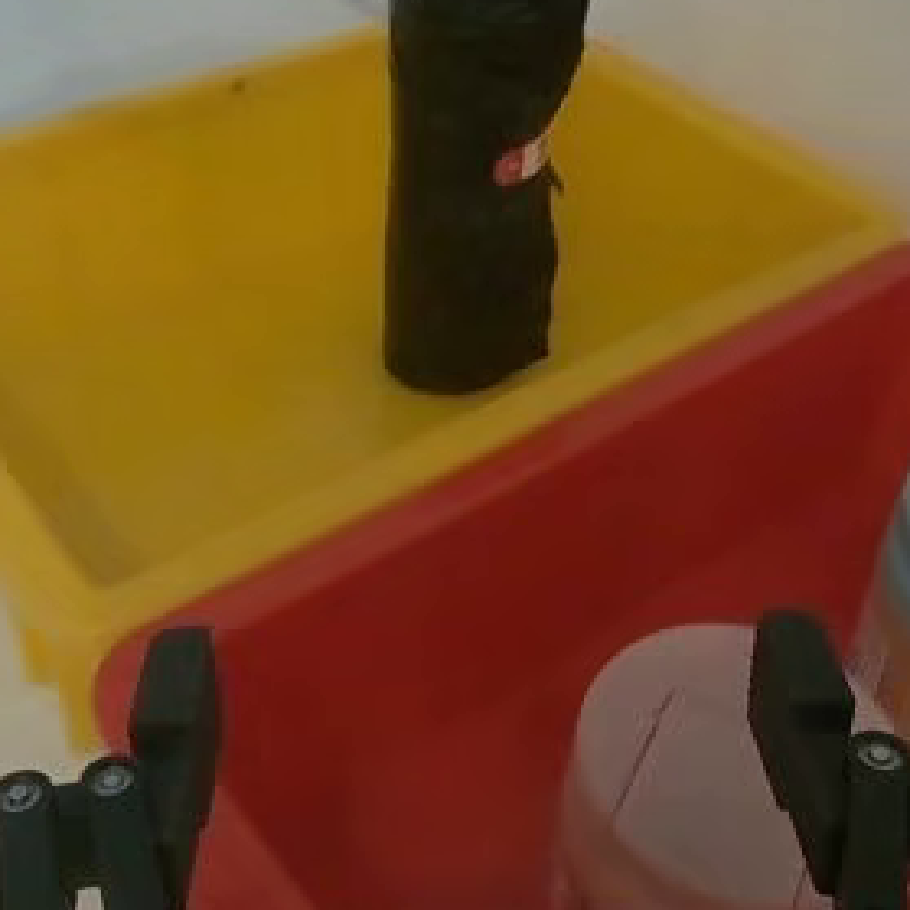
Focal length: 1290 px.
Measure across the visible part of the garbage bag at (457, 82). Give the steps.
Physical span ≈ 4.3 cm
Edge pixels: (394, 81), (566, 86)
Apparent span = √((566 - 394)² + (86 - 81)²) = 172 px
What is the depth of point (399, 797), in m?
0.273
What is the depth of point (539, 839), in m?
0.266
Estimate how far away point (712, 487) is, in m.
0.306
